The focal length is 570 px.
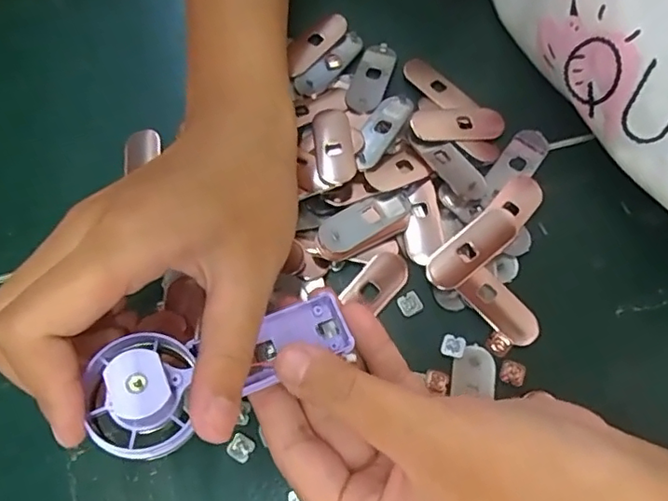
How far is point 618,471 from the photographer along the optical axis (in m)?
0.169

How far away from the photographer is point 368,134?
0.286 meters

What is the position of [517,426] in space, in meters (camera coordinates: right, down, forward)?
(0.055, 0.053, 0.171)

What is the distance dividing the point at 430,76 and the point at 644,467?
0.695 feet

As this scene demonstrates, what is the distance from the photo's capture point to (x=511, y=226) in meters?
0.273

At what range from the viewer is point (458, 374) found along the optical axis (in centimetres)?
25.3

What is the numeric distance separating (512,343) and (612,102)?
11.7 centimetres

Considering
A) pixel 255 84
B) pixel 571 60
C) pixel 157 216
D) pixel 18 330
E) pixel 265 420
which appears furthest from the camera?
pixel 571 60

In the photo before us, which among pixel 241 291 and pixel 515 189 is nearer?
pixel 241 291

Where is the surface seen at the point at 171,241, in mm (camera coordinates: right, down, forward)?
(-50, -3, 175)

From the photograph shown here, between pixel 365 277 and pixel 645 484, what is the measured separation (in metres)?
0.135

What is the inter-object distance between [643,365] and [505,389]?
0.265 feet

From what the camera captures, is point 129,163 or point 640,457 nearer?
point 640,457

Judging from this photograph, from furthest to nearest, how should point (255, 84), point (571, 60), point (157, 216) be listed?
point (571, 60) → point (255, 84) → point (157, 216)

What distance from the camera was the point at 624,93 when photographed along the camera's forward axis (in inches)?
9.95

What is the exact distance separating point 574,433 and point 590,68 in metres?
0.168

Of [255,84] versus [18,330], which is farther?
[255,84]

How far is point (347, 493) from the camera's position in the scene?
0.185 meters

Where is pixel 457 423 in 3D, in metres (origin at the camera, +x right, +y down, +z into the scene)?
(0.037, 0.052, 0.171)

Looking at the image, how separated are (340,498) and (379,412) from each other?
0.034 meters

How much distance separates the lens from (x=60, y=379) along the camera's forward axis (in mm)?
163

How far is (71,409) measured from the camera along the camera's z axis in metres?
0.169

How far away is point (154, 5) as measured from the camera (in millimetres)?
329
